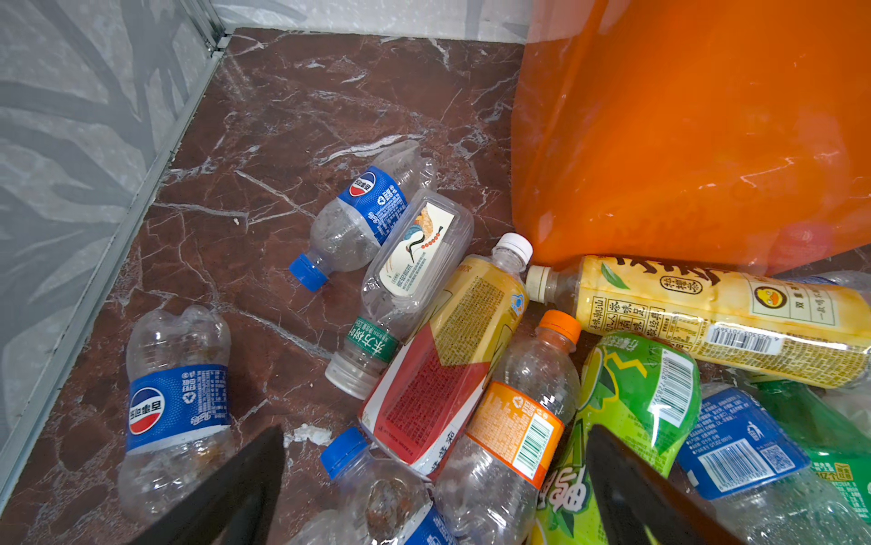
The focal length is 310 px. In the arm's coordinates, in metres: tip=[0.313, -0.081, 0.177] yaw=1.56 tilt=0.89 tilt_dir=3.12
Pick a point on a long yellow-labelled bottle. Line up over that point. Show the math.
Long yellow-labelled bottle: pixel (790, 330)
Spot straight below the gripper: (428, 434)
Gap right in the image ~ 0.222 m
Gap up in the image ~ 0.052 m
Image right, in the arm's axes = (cos(yaw), sin(yaw)) = (cos(1.56), sin(1.56)) = (0.011, 1.000)
Image up, in the arm's axes = (-sin(yaw), cos(yaw)) = (-1.000, 0.011)
Move = gap right * image right + gap up * image up = 0.222 * (0.011, 1.000) + 0.052 * (-1.000, 0.011) = (-0.050, 0.223) m
Goal = tip + move = (0.313, -0.081) + (-0.050, 0.223) = (0.263, 0.142) m
Distance to move = sqrt((-0.050)**2 + 0.223**2) = 0.229 m
Lined up before moving (within 0.02 m)? 0.229 >= 0.02, so no
